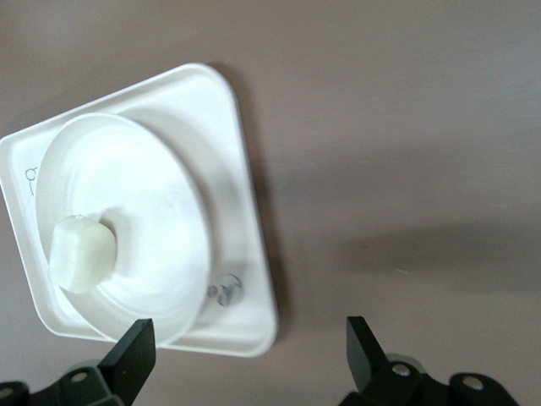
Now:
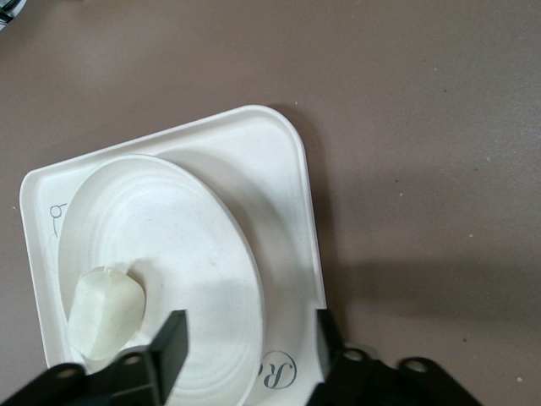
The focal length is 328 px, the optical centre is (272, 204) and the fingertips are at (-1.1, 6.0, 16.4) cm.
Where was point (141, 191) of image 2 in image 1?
[105, 148]
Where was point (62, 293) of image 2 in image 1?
[42, 244]
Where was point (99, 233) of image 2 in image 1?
[71, 188]
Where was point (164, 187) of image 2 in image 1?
[124, 142]
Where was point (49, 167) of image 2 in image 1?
[19, 132]
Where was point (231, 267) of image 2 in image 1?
[184, 206]
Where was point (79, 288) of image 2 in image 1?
[56, 233]
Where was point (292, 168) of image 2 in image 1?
[228, 118]
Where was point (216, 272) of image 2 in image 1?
[173, 212]
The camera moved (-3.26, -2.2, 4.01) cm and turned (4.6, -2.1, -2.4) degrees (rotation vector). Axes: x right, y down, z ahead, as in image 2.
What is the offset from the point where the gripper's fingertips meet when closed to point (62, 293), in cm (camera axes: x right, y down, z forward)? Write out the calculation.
Same point in image 1: (42, 244)
Lens distortion: small
With the camera's turn undone = (42, 244) rotated by (-4.6, 2.1, 2.4) degrees = (55, 260)
Disparity in y = 260 - 293 = -33 px
Pixels from centre = 260 - 204 = 56 px
Depth = (focal length * move down - pixels from centre * move ahead) / disparity = (328 * (-2.2) - 56 * 4.01) / (-33) = (-721.6 - 224.56) / (-33) = -946.16 / (-33) = 28.7 cm
Right of the camera: about -18.6 cm
Down from the camera: about 7.9 cm
Offset = (right, down, depth) - fingertips = (-18.6, 7.9, 28.7) - (-1.1, 6.0, 16.4) = (-17.5, 1.9, 12.3) cm
Between the fingers? no
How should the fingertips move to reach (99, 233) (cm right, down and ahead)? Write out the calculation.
Same point in image 1: (71, 188)
Lens distortion: small
With the camera's turn undone = (71, 188) rotated by (-4.6, 2.1, 2.4) degrees = (88, 206)
Disparity in y = 206 - 233 = -27 px
Pixels from centre = 206 - 204 = 2 px
Depth = (focal length * move down - pixels from centre * move ahead) / disparity = (328 * (-2.2) - 2 * 4.01) / (-27) = (-721.6 - 8.02) / (-27) = -729.62 / (-27) = 27.0 cm
Right of the camera: about -14.4 cm
Down from the camera: about 2.4 cm
Offset = (right, down, depth) - fingertips = (-14.4, 2.4, 27.0) - (-1.1, 6.0, 16.4) = (-13.3, -3.6, 10.6) cm
Between the fingers? no
